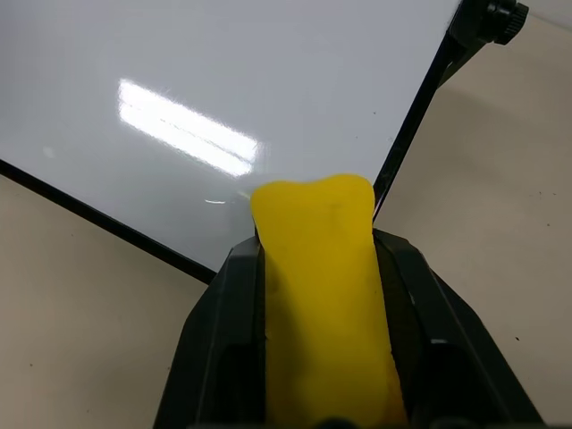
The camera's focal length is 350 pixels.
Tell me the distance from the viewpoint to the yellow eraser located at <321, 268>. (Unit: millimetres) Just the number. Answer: 88
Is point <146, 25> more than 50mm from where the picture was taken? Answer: yes
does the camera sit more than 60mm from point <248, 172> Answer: yes
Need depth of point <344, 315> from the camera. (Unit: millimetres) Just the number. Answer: 82
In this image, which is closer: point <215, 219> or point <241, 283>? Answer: point <241, 283>
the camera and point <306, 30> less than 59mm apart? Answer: no
